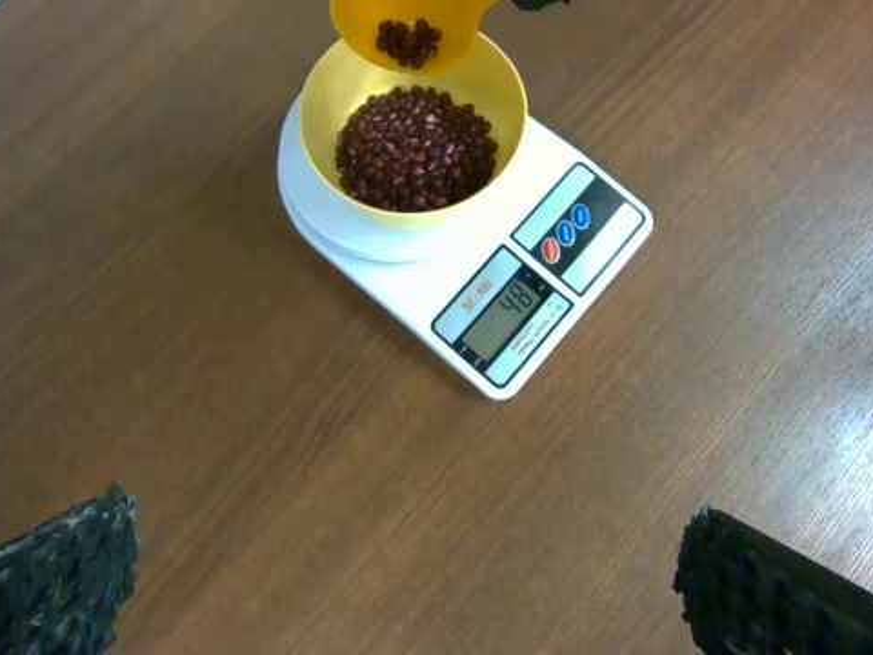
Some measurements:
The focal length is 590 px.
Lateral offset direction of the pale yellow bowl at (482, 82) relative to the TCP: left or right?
Pretty sure it's right.

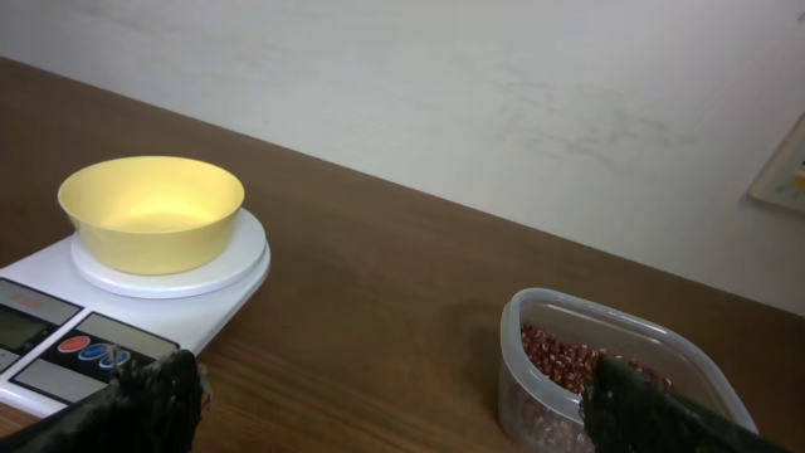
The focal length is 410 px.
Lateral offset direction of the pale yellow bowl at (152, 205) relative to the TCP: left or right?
Pretty sure it's left.

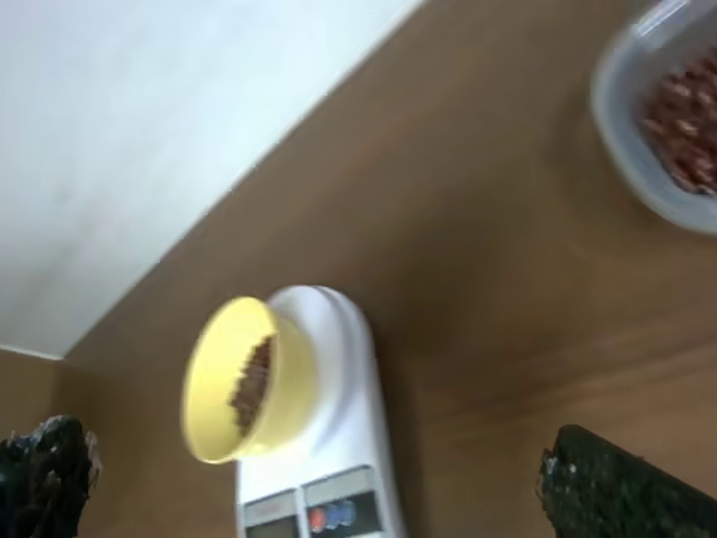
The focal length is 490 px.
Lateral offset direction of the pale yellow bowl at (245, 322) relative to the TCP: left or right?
Pretty sure it's left.

